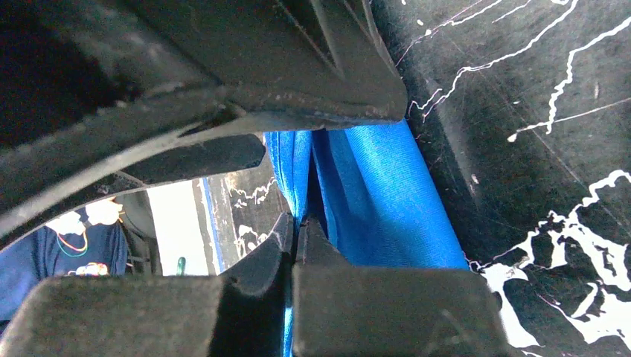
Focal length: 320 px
Input: Depth reading at the point at (549, 146)?
Output: Around 8.9 centimetres
Input: Can you tell how far the point at (460, 45) is from the camera?
Output: Around 10.5 centimetres
Input: Determine whether the point at (123, 210) is positioned at a distance of less than 200 centimetres from the camera. Answer yes or no.
Output: Yes
Input: The point at (164, 241): more than 40 centimetres from the lens or not? Answer yes or no.
Output: Yes
